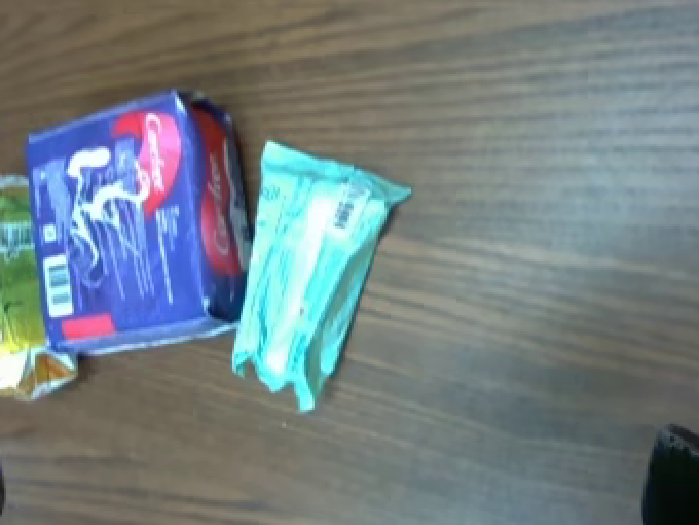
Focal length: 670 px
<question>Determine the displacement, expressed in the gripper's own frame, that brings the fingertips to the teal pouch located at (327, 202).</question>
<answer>right by 0.3 cm / down by 6.7 cm / forward by 24.9 cm</answer>
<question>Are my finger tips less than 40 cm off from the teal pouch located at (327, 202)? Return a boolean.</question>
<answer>true</answer>
